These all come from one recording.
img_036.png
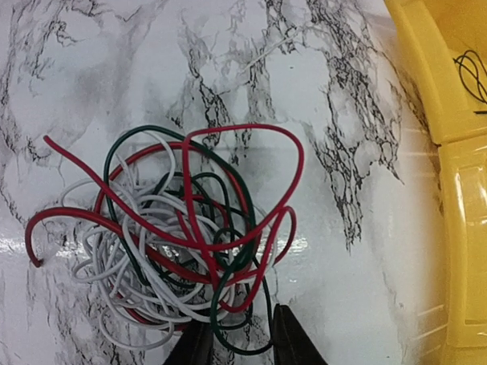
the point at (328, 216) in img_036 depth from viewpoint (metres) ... 0.142
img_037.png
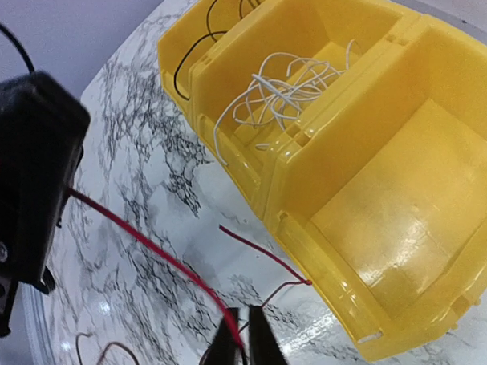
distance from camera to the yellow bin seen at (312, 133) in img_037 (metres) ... 0.143
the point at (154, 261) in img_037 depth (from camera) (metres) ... 0.276
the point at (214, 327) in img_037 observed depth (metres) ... 0.217
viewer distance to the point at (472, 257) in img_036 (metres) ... 0.112
